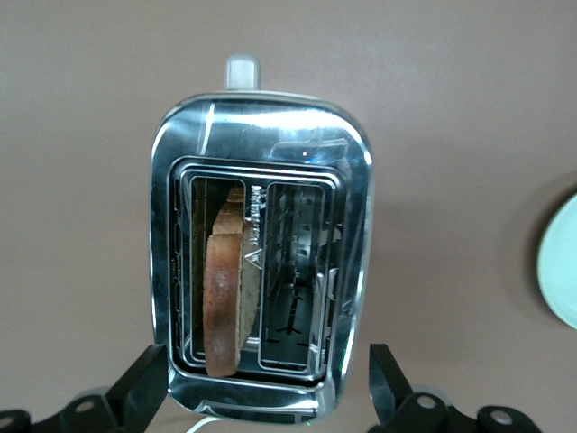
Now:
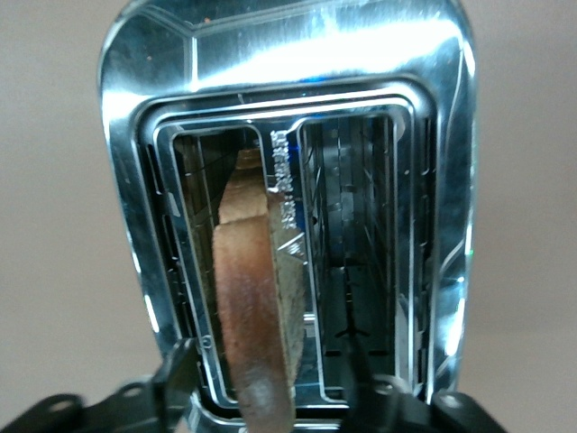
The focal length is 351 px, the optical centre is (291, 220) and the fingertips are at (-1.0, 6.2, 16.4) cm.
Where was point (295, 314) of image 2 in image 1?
[249, 304]
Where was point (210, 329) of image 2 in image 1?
[191, 304]
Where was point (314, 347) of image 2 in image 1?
[258, 329]
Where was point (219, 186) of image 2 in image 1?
[213, 209]
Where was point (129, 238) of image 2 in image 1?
[150, 236]
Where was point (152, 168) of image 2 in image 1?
[175, 194]
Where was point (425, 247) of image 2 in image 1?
[336, 271]
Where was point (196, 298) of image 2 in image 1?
[185, 281]
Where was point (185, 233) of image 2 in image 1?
[187, 237]
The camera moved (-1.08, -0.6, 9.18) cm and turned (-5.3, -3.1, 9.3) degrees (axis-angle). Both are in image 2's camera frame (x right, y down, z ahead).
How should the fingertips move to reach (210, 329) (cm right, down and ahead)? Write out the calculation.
Match in image 1: (191, 304)
Lens distortion: small
Corrected for the turn = (191, 304) rotated by (5.3, 3.1, -9.3) degrees = (225, 283)
Shift in y = 283 − 329 = -46 px
Pixels from centre = 283 − 220 = 63 px
Depth = (focal length × move down − pixels from centre × move ahead) ÷ shift = (351 × (-0.6) − 63 × 9.18) ÷ (-46) = (-210.6 − 578.34) ÷ (-46) = -788.94 ÷ (-46) = 17.2 cm
Right of the camera = (x − centre x) × depth ÷ focal length = (210 − 291) × 17.2 ÷ 351 = -4.0 cm
Down from the camera = (y − centre y) × depth ÷ focal length = (329 − 220) × 17.2 ÷ 351 = 5.3 cm
Offset = (right, down, depth) − fingertips = (-4.0, 5.3, 17.2) − (-1.0, 6.2, 16.4) = (-3.0, -0.9, 0.8) cm
Is that point where the fingertips would close? maybe
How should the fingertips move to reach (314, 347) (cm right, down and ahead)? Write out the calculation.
Match in image 1: (258, 329)
Lens distortion: small
Corrected for the turn = (258, 329) rotated by (5.3, 3.1, -9.3) degrees = (293, 296)
Shift in y = 296 − 347 = -51 px
Pixels from centre = 296 − 220 = 76 px
Depth = (focal length × move down − pixels from centre × move ahead) ÷ shift = (351 × (-0.6) − 76 × 9.18) ÷ (-51) = (-210.6 − 697.68) ÷ (-51) = -908.28 ÷ (-51) = 17.8 cm
Right of the camera = (x − centre x) × depth ÷ focal length = (314 − 291) × 17.8 ÷ 351 = 1.2 cm
Down from the camera = (y − centre y) × depth ÷ focal length = (347 − 220) × 17.8 ÷ 351 = 6.4 cm
Offset = (right, down, depth) − fingertips = (1.2, 6.4, 17.8) − (-1.0, 6.2, 16.4) = (2.2, 0.2, 1.4) cm
Is that point where the fingertips would close? maybe
